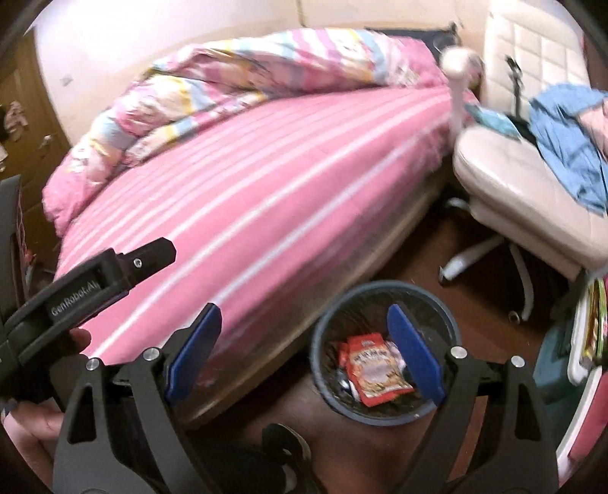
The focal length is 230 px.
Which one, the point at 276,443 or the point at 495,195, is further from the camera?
the point at 276,443

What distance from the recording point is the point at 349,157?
1.348 ft

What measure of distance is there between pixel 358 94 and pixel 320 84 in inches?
5.88

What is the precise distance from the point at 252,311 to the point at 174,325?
0.120 meters

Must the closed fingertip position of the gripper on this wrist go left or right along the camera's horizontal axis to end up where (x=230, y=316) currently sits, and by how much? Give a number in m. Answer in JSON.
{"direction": "left", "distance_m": 0.109}

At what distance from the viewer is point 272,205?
1.177 ft

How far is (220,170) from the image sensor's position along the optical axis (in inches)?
17.45

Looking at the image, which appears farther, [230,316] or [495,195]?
[495,195]

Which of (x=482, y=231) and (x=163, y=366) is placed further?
(x=482, y=231)

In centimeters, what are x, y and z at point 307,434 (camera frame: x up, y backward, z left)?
(-52.8, -49.4, -0.6)

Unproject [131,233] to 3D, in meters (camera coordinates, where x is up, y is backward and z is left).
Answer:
(0.022, -0.367, 0.339)

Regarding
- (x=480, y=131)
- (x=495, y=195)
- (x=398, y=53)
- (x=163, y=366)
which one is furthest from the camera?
(x=398, y=53)

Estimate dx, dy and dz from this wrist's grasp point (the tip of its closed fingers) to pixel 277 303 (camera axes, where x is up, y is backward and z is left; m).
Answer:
(-0.059, -0.239, 0.045)

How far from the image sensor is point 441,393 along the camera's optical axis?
5.4 centimetres

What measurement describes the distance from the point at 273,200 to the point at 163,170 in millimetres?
399

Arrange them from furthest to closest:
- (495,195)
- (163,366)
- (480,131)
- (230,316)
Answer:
(480,131) → (495,195) → (230,316) → (163,366)

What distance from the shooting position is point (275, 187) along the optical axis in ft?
1.218

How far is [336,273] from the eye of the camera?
47.7 cm

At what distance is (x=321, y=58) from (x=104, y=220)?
816 millimetres

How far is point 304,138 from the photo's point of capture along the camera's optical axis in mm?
467

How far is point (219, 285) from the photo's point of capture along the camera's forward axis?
1.030ft

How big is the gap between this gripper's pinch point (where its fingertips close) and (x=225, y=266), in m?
0.223

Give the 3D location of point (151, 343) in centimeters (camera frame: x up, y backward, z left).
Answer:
(-14.4, -26.4, 22.2)

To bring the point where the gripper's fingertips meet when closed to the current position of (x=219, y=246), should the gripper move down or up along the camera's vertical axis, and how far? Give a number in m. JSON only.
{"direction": "up", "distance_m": 0.033}

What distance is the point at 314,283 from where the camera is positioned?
414 mm

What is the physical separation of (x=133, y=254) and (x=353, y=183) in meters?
0.374

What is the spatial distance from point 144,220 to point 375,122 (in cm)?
54.8
